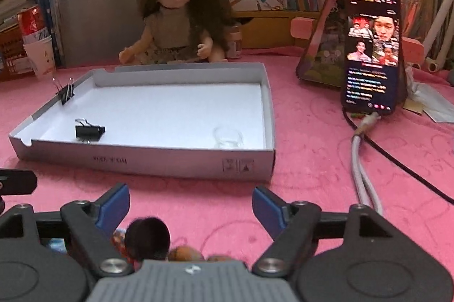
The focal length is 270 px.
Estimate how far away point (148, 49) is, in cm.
53.8
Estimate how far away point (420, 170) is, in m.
0.205
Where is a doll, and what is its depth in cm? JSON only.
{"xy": [175, 27], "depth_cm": 49.7}
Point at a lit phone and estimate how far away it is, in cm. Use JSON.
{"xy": [372, 53], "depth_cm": 28.5}
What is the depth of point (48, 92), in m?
0.495
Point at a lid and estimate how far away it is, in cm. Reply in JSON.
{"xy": [142, 163], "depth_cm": 24.4}
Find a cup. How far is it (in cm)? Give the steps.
Position in the image: (227, 138)
Edges: (214, 137), (242, 137)
Size in pixels = 242 - 214 = 28 px
True size ~ 3.2 cm
Depth = focal length * true size / size in pixels = 270 * 3.2 / 28 = 30.9 cm
